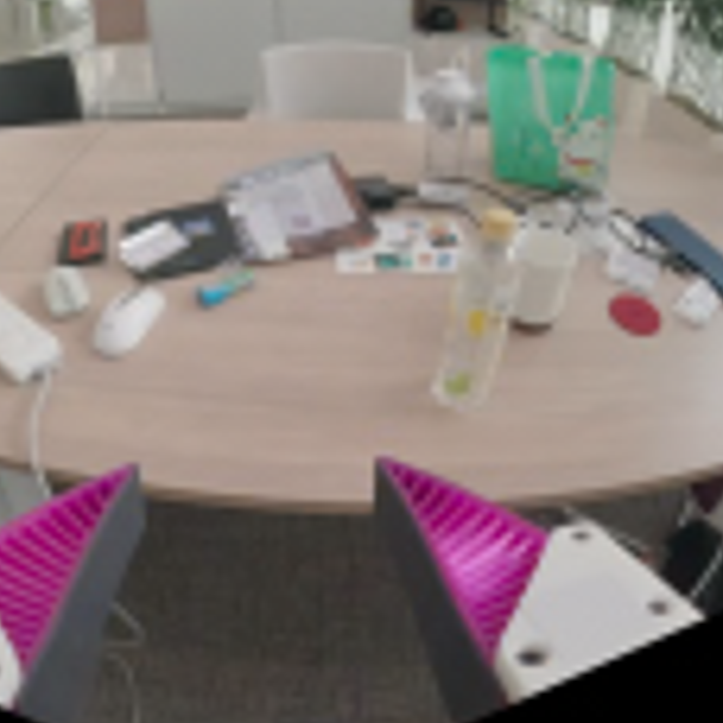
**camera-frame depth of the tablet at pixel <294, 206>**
87.5 centimetres.

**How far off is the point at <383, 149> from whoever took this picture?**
113.1 centimetres.

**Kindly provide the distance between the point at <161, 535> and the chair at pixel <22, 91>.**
147.0 centimetres.

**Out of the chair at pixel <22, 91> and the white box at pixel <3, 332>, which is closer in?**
The white box.

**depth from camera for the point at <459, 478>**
54.6 centimetres.

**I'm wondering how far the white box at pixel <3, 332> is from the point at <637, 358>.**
82.4 centimetres.

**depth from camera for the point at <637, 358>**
67.8 centimetres.

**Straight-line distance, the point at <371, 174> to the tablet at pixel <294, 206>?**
22.7 centimetres.

